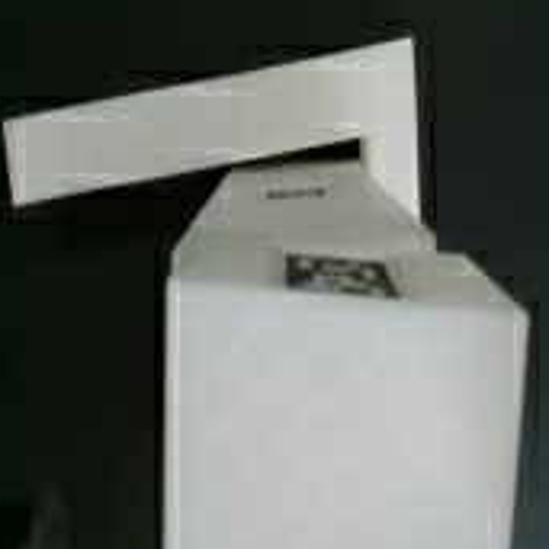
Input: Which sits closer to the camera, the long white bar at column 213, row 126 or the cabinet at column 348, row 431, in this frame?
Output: the cabinet
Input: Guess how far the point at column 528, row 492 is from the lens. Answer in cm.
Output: 25.6 centimetres
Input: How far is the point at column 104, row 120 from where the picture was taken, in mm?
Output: 212 millimetres
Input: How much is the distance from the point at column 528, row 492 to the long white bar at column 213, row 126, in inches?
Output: 7.4 inches
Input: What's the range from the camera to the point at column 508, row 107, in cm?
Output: 23.7 centimetres
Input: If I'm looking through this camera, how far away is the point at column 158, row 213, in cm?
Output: 24.6 centimetres
